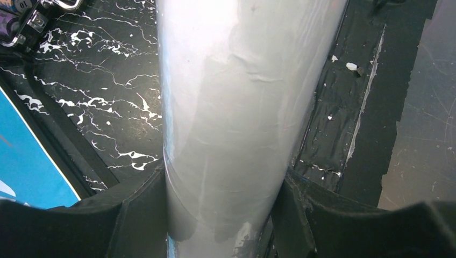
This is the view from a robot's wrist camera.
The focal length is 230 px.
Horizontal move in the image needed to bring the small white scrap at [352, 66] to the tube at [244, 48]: left.
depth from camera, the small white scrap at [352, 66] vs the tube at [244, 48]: farther
